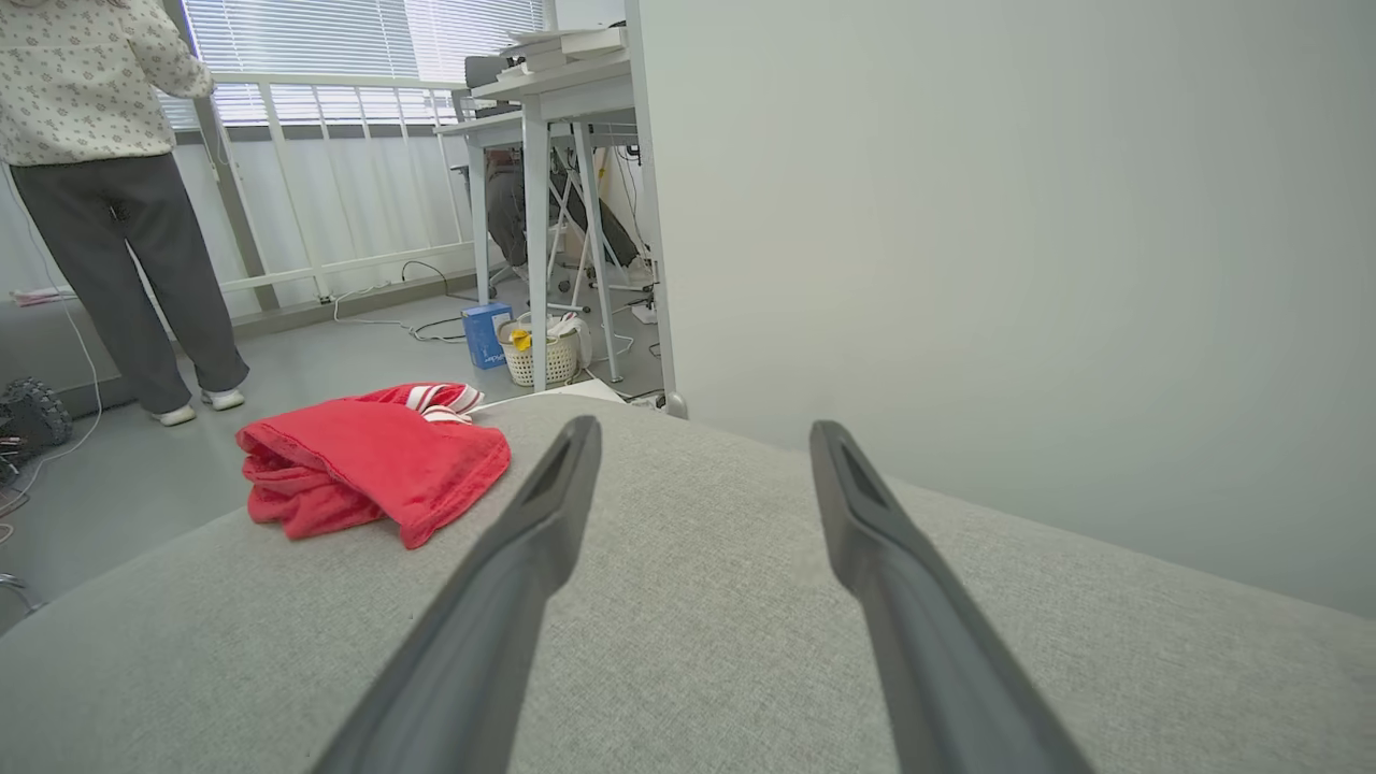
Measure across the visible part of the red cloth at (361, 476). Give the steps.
Real span ~ 19.3 cm
Edges: (248, 501), (507, 445)
Span in the image = sqrt((507 - 248)**2 + (501 - 445)**2) = 265 px
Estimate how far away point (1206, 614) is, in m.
0.24
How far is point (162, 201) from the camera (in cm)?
125.4
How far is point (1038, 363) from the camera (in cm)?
44.7
